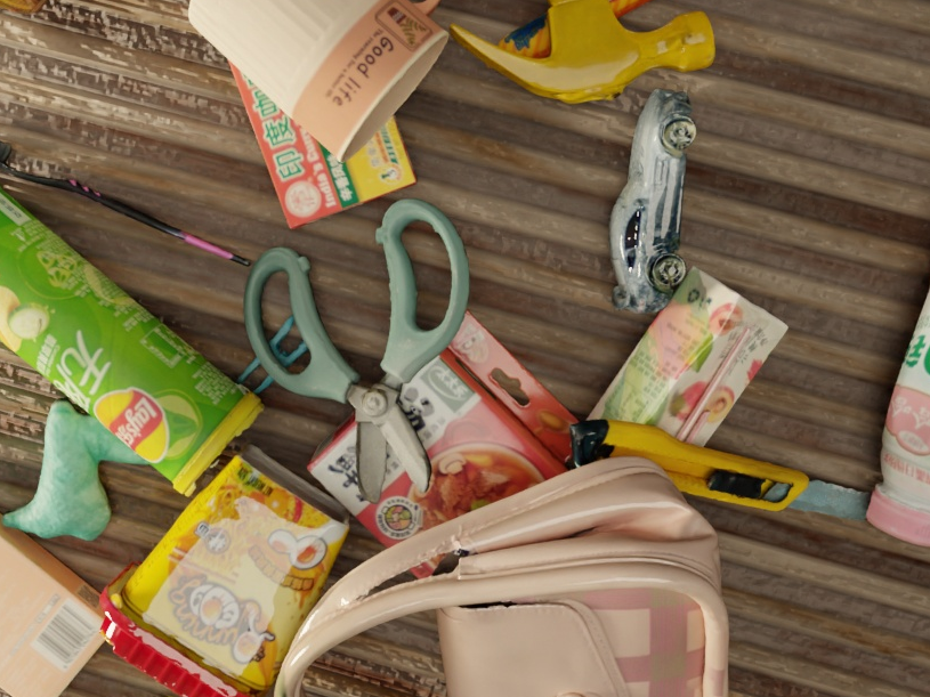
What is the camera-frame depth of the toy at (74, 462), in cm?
64.3
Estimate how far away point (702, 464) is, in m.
0.561
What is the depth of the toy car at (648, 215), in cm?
56.6
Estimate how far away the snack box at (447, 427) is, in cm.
60.6
